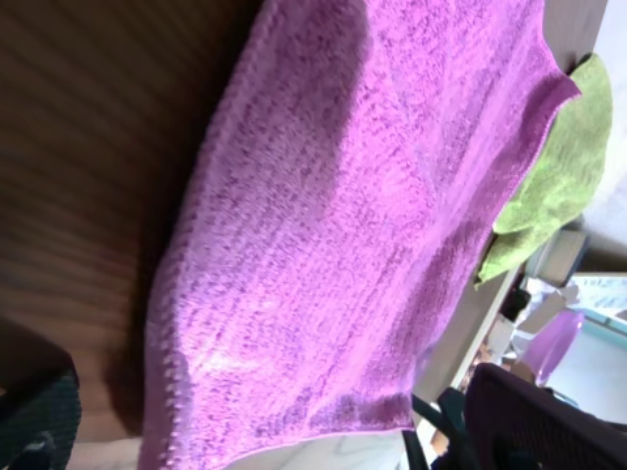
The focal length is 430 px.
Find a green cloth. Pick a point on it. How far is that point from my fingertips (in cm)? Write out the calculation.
Where the fingertips would meet: at (259, 386), depth ≈ 9.5 cm
Green cloth: at (554, 193), depth ≈ 47.0 cm
Forward = object depth − fingertip depth = 47.0 − 9.5 = 37.5 cm
Right of the fingertips ≈ 32.7 cm
Down from the fingertips ≈ -8.1 cm
Distance = √(forward² + right² + down²) = √(37.5² + 32.7² + (-8.1)²) = 50.4 cm
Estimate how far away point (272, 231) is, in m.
0.13
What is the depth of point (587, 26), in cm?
45.3
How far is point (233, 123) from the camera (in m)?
0.10
